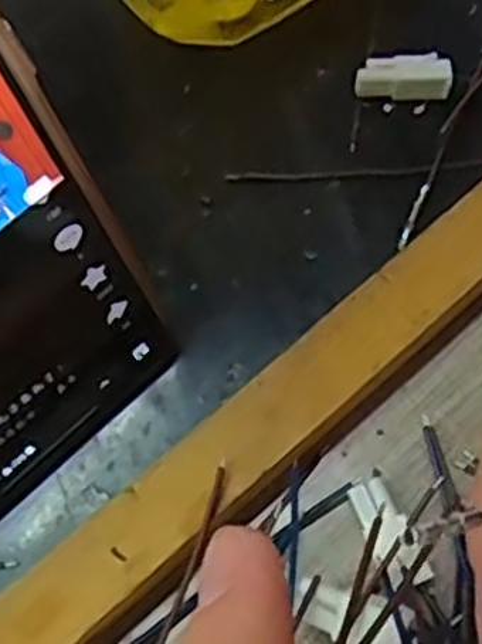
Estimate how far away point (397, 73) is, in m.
0.26
